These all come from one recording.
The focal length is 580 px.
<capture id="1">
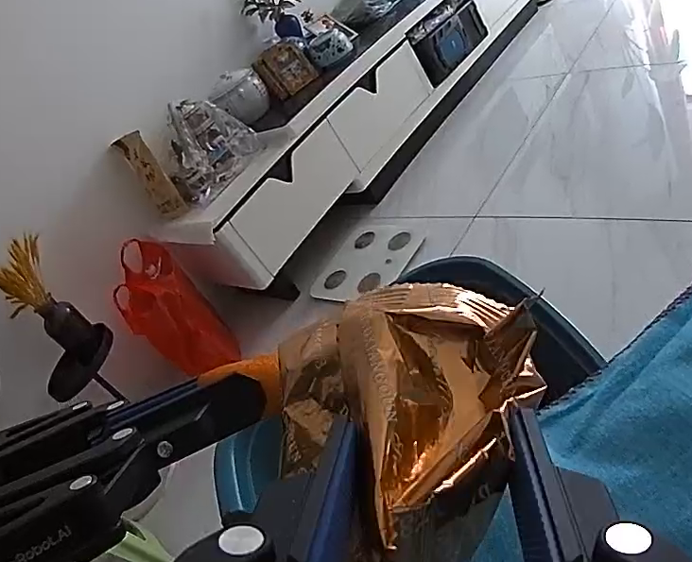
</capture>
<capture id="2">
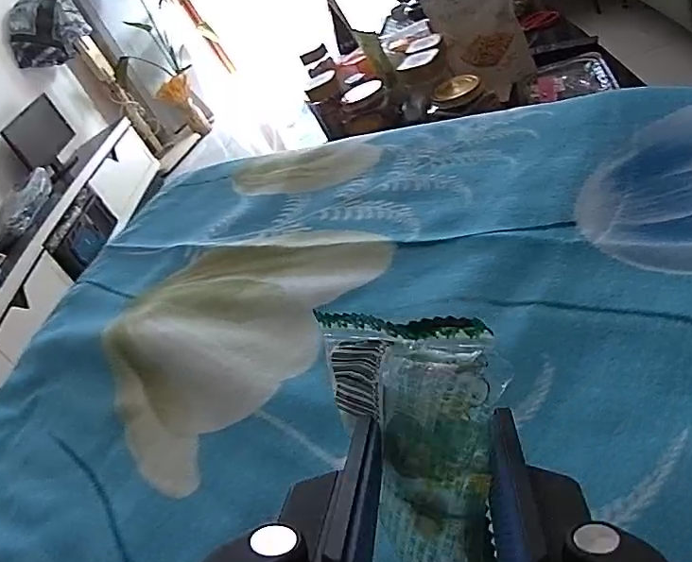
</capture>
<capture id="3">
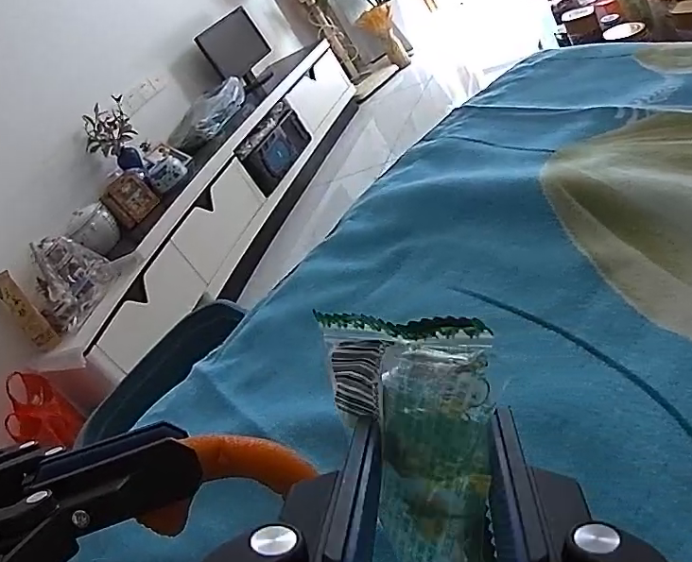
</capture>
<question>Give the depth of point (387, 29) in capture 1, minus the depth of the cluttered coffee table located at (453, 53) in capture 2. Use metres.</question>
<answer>0.92</answer>
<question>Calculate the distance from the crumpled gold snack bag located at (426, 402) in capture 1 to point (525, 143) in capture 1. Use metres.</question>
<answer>1.71</answer>
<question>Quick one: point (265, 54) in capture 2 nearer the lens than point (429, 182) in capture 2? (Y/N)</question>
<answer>N</answer>
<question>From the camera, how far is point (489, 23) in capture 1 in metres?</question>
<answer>2.18</answer>
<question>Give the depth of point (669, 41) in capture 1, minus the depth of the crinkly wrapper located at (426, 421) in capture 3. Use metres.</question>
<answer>1.60</answer>
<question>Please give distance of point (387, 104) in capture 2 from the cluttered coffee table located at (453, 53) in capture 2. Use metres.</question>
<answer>0.15</answer>
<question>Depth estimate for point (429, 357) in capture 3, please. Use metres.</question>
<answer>0.12</answer>
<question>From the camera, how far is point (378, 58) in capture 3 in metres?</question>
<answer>3.16</answer>
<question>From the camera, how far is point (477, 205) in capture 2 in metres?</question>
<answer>0.23</answer>
